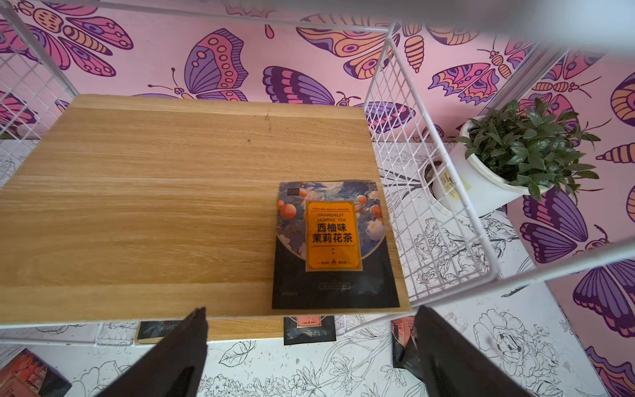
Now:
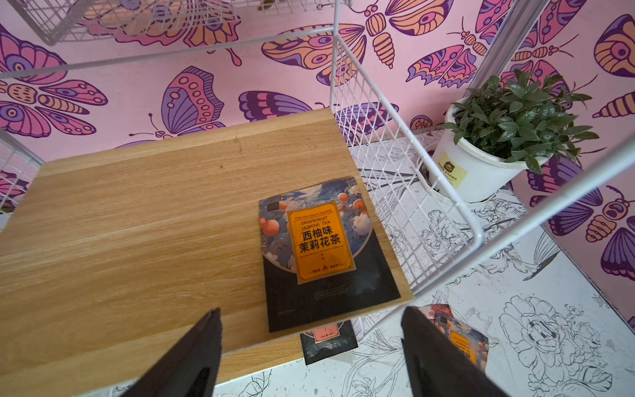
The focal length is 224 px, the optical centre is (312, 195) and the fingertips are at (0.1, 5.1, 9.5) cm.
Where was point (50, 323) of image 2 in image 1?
[72, 250]
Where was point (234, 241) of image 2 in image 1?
[251, 215]
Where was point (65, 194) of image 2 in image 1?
[95, 130]
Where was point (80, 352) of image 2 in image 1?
[94, 283]
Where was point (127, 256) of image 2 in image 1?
[147, 204]
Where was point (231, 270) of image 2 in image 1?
[243, 242]
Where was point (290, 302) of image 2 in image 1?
[295, 286]
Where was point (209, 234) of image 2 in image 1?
[227, 203]
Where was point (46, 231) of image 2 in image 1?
[74, 162]
